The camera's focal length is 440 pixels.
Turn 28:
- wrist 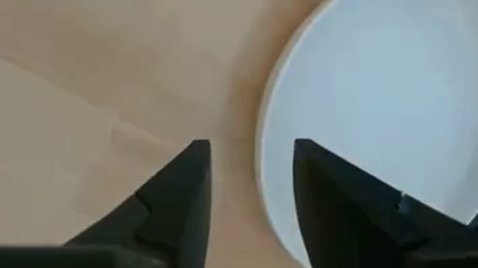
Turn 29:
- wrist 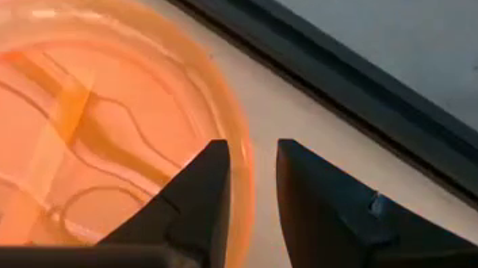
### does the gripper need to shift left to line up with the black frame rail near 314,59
No

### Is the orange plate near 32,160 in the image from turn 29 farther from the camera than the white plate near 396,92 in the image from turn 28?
No

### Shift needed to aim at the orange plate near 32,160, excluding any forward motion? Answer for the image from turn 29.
81 millimeters left and 35 millimeters down

